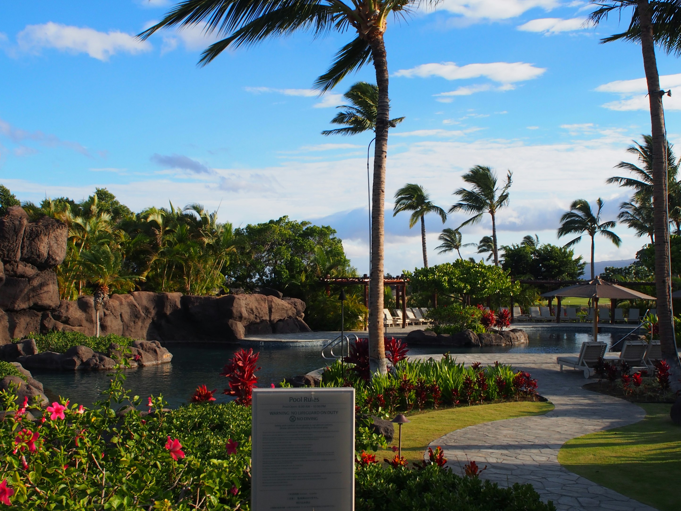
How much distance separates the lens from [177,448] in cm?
300

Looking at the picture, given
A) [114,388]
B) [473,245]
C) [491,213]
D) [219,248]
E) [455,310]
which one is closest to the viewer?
[114,388]

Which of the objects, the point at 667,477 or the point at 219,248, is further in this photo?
the point at 219,248

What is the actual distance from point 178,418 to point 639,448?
4633mm

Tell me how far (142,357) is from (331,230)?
799 inches

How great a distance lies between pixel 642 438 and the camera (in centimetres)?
614

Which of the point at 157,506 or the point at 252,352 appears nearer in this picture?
the point at 157,506

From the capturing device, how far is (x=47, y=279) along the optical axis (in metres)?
17.7

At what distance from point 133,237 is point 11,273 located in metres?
11.0

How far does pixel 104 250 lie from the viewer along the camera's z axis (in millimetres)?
19551

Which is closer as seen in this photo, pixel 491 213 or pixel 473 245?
pixel 491 213

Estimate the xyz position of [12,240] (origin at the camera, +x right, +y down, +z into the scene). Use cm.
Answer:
(-992, -45, 1700)

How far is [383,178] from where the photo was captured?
353 inches

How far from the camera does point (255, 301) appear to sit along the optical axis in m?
24.1

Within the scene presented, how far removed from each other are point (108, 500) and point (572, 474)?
3960 mm

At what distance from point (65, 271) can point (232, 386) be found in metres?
16.9

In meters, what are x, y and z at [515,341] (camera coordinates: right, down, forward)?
(6.49, 3.18, 20.74)

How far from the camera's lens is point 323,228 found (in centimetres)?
3435

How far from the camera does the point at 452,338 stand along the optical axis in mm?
20132

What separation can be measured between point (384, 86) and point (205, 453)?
260 inches

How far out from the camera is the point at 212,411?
5813 mm

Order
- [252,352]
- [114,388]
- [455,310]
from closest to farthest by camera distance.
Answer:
1. [114,388]
2. [252,352]
3. [455,310]

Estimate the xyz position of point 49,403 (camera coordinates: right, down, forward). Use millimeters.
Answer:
(-5131, 2615, 9915)
